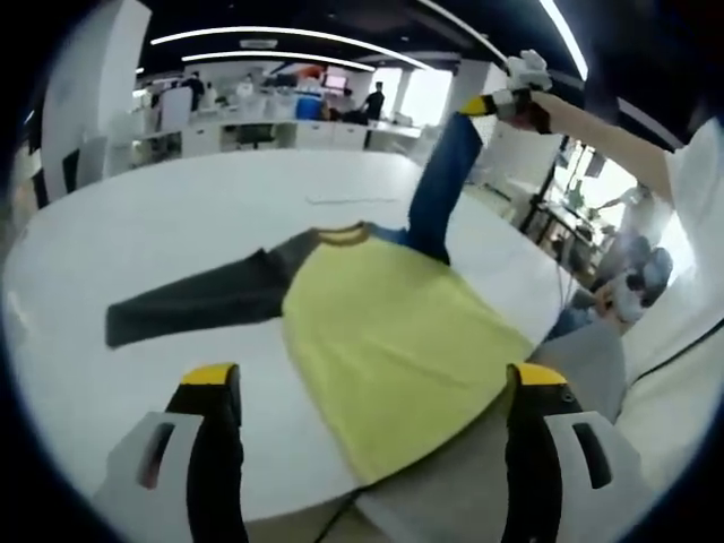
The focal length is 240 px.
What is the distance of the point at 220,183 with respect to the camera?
1.962 feet

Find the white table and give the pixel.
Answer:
(148, 215)

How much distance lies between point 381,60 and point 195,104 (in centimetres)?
567.6

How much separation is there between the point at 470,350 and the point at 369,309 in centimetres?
17.1

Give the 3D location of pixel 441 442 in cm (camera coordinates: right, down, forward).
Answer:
(8.1, 20.6, 21.3)

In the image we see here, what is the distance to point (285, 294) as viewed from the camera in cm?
33.9

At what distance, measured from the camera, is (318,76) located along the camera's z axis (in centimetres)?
564.2

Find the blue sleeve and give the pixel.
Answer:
(436, 191)

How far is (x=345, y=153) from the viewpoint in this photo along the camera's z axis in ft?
3.608

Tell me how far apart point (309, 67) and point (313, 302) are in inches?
315.24

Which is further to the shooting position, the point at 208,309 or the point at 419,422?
the point at 208,309

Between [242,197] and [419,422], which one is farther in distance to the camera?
[242,197]

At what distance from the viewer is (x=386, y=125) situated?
3.297 meters

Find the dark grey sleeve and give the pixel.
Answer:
[191, 304]

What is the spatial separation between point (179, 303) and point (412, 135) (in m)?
3.234

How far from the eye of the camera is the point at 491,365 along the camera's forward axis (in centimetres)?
31.4

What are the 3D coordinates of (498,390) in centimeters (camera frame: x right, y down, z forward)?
(18.5, 18.4, 27.9)

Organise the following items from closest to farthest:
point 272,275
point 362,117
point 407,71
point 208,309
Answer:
point 208,309
point 272,275
point 362,117
point 407,71

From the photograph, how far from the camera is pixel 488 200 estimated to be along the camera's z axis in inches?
153.79

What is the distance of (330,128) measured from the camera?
86.27 inches
